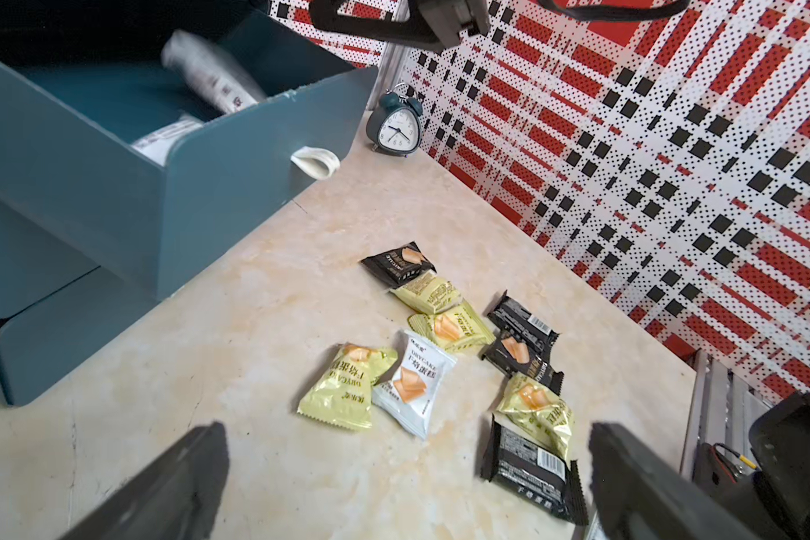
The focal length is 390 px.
Does the small pale yellow packet @ (334, 403) lie closer than 10 centimetres to the tips of the claw?
Options: No | Yes
No
Please find the distance between the black packet @ (528, 470) and the gripper's fingertips.
Options: 6.1 centimetres | 13.1 centimetres | 28.1 centimetres
28.1 centimetres
How far ahead along the tool axis is the white packet @ (404, 395) from the TCP?
Options: 25.8 centimetres | 16.5 centimetres
16.5 centimetres
